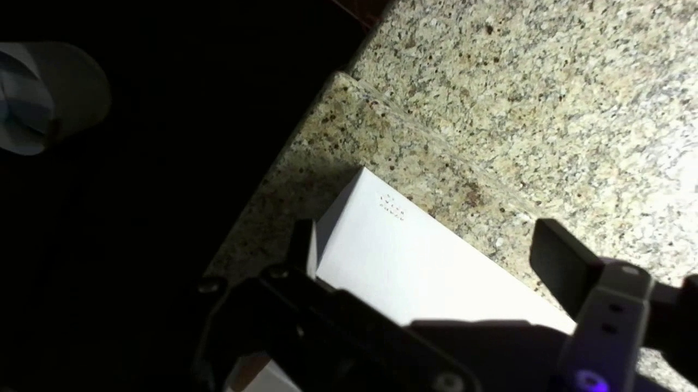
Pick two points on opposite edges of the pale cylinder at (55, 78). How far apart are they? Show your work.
Physical size ≈ 38.1 cm
Endpoints: (55, 42), (55, 143)
Size in the image = 143 - 42 = 101 px
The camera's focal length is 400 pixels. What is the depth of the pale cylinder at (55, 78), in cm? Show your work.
Depth = focal length * physical size / size in the image = 400 * 38.1 / 101 = 150.9 cm
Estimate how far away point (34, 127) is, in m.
1.465
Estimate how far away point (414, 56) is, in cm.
57.9
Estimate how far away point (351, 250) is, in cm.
35.4
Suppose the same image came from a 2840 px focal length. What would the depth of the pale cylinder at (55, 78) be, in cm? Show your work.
Depth = focal length * physical size / size in the image = 2840 * 38.1 / 101 = 1071.3 cm
